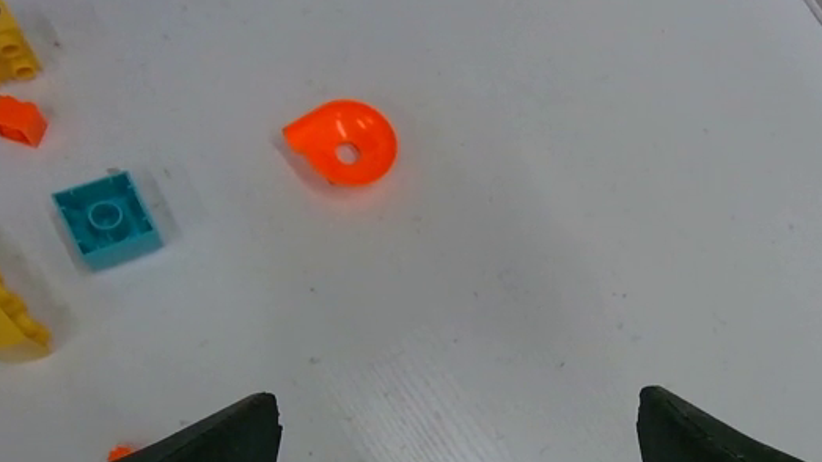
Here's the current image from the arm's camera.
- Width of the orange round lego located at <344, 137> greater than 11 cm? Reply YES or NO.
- NO
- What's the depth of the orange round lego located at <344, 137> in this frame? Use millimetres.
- about 313 mm
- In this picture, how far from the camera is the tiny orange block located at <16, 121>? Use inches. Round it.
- about 11 in
